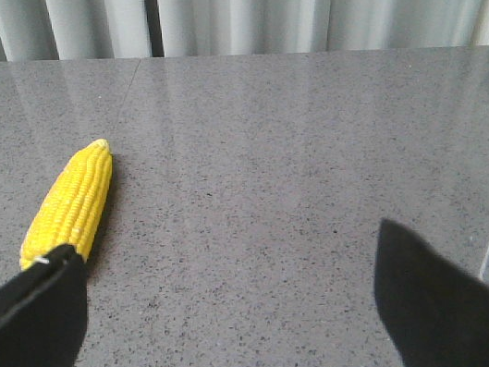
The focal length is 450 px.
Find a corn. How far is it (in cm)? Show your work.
Position in the image: (70, 204)
Opposite edges: (44, 198), (101, 217)
Size in pixels = sqrt((101 - 44)^2 + (217 - 198)^2) = 60 px
True size: about 4.9 cm
Distance = focal length * true size / size in pixels = 450 * 4.9 / 60 = 36.8 cm
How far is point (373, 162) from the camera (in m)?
0.486
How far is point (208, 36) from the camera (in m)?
0.755
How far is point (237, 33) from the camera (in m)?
0.737
